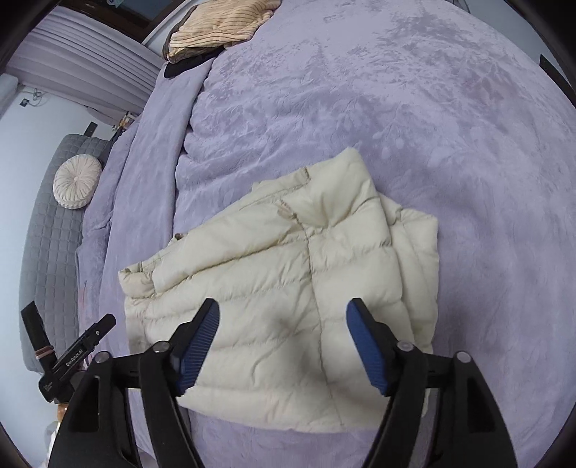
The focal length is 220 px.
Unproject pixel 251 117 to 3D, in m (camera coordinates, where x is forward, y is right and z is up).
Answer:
(0.348, -0.056, 0.230)

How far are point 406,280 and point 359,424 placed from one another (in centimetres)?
12.0

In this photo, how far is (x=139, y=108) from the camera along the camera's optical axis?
1.377 metres

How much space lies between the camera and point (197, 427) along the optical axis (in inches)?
10.72

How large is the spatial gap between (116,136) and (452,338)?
5.980ft

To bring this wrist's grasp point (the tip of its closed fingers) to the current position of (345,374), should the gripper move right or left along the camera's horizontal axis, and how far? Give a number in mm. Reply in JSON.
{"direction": "right", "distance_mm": 42}

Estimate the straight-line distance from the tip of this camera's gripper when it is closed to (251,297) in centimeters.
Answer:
5.4

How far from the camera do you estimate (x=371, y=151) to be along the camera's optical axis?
0.215 m

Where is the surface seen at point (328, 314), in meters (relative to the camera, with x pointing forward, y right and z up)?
(0.153, 0.032, -0.050)

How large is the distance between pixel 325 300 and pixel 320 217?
0.071m

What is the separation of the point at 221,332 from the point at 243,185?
203 millimetres

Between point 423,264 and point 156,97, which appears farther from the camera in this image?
point 156,97

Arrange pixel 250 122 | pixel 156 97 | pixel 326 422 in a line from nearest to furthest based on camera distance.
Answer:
pixel 326 422, pixel 250 122, pixel 156 97

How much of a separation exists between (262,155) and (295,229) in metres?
0.156

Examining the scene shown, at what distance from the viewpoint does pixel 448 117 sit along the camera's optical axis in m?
0.172

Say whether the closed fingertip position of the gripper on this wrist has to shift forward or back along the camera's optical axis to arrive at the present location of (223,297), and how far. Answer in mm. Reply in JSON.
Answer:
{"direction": "forward", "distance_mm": 53}

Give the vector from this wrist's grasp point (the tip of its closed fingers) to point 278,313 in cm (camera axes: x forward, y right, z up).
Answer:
(3.5, -0.5, -1.6)

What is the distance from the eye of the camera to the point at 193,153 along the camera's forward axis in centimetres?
43.0

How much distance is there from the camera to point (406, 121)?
0.195 metres

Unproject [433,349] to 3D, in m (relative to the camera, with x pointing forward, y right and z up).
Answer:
(0.158, 0.143, -0.099)

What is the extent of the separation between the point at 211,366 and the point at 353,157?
218mm

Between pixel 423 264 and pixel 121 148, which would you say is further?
pixel 121 148

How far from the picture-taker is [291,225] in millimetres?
194

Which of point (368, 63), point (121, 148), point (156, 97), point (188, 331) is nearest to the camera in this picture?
point (188, 331)

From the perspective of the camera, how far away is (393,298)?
13.3 cm

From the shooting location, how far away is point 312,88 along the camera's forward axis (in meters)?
0.278

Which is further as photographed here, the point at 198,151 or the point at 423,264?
the point at 198,151
